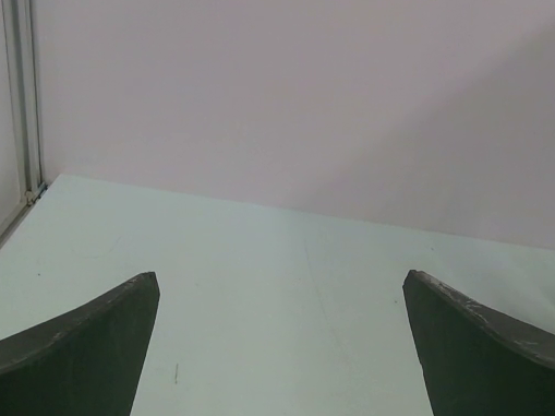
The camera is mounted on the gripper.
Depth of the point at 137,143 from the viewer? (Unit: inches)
roughly 28.4 in
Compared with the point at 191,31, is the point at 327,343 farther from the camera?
no
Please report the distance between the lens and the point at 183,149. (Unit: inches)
roughly 28.8 in
